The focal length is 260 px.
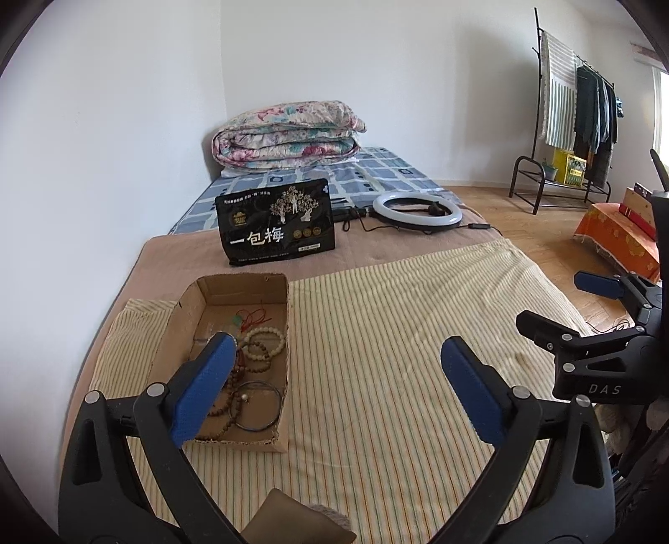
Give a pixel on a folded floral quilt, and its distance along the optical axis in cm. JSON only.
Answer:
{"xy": [289, 134], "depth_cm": 109.1}

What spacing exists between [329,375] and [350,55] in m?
1.73

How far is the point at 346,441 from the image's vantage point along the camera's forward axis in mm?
237

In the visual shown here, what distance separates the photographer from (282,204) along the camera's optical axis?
1.630ft

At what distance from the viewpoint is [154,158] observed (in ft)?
2.02

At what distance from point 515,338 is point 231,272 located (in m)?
0.54

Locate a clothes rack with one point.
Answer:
[577,126]

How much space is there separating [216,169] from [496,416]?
145.4 cm

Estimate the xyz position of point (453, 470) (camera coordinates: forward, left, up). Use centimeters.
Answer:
(19.2, -13.0, -22.6)

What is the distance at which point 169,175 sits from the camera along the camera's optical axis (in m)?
0.73

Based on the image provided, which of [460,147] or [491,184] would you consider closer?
[460,147]

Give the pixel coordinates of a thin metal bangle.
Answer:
(261, 404)

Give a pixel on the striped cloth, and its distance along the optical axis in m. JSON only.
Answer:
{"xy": [397, 356], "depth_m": 0.329}

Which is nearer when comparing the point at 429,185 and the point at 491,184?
the point at 429,185

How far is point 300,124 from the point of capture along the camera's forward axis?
3.420 feet

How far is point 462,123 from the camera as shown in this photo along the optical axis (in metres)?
1.57

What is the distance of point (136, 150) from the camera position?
1.681ft

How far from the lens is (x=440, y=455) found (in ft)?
0.69

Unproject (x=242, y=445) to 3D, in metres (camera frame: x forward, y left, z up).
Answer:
(0.191, 0.089, -0.175)

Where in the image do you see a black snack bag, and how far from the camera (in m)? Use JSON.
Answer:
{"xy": [276, 222], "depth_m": 0.509}

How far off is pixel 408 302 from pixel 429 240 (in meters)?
0.22

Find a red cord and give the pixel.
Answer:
[251,320]

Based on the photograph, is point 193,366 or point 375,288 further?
point 375,288
